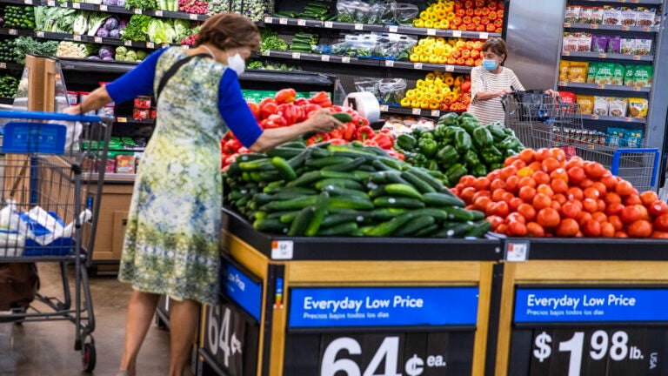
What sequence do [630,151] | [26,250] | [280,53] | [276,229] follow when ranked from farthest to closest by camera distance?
1. [280,53]
2. [630,151]
3. [26,250]
4. [276,229]

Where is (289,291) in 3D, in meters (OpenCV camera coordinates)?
(-0.16, 0.37, 3.21)

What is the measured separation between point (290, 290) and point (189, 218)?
0.60m

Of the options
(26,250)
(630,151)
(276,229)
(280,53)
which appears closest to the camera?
(276,229)

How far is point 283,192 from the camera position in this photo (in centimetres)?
340

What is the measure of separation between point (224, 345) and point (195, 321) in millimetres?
157

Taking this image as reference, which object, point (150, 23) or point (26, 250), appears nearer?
point (26, 250)

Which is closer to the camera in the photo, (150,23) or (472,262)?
(472,262)

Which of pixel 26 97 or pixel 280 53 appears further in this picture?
pixel 280 53

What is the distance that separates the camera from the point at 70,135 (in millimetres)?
3990

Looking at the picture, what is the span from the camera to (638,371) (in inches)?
146

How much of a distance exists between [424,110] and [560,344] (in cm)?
562

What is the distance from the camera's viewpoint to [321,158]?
3549 millimetres

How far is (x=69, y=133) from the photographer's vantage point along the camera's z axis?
13.1 feet

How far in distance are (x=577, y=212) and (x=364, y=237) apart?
943mm

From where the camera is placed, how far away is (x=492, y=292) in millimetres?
3488

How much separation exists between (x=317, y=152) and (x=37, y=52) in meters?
7.39

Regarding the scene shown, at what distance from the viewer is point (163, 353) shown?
4.56 meters

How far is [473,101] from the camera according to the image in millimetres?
7211

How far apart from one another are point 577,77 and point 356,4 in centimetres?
240

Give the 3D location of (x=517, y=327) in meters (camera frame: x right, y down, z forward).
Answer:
(0.71, 0.54, 3.52)

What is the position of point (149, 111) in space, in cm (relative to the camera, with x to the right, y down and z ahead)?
(-140, -58, 686)

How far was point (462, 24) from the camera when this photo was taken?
29.9 ft
